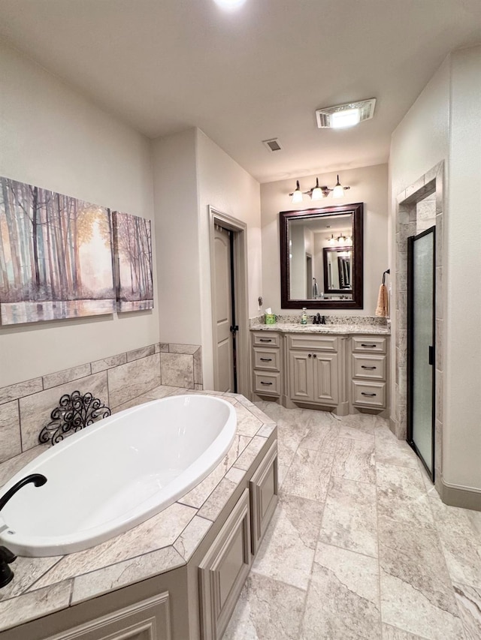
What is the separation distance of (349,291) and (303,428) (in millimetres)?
1712

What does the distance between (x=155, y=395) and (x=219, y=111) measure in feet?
7.58

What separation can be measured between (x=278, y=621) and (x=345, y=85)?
10.0ft

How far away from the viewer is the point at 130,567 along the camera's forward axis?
0.96 metres

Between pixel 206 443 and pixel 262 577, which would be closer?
pixel 262 577

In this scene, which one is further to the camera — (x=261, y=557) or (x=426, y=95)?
(x=426, y=95)

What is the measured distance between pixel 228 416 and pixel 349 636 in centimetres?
115

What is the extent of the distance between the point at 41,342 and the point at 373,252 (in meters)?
3.39

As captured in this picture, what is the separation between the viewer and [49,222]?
183 cm

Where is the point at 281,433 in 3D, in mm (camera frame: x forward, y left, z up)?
(3025, -405, -1121)

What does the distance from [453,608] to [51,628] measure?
5.24ft

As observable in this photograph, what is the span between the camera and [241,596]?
1.43 meters

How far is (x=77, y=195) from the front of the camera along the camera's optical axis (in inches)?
80.2

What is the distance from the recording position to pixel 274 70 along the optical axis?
1930mm

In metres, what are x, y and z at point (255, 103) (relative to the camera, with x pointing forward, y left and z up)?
(2.27, -0.11, 1.60)

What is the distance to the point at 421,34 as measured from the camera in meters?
1.67

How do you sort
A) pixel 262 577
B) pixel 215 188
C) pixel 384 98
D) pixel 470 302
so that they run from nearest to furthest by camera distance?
pixel 262 577 < pixel 470 302 < pixel 384 98 < pixel 215 188

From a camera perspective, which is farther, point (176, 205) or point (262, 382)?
point (262, 382)

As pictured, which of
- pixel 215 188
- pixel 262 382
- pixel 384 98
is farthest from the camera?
pixel 262 382

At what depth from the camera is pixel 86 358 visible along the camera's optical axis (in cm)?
212

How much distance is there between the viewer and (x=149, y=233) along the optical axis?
2.68 m

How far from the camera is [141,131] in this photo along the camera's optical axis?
260 centimetres

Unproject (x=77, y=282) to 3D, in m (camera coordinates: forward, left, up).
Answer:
(2.01, 1.07, 0.25)
